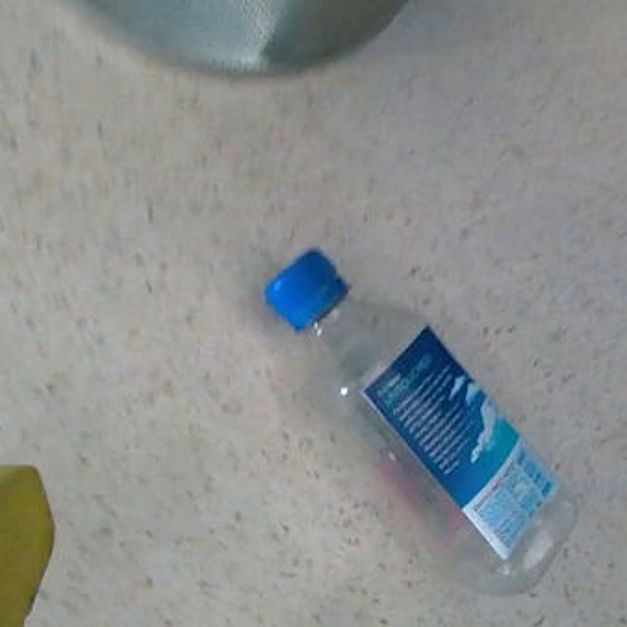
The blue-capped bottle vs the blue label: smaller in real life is the blue label.
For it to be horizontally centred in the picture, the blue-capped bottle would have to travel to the left.
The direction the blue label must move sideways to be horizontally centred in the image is left.
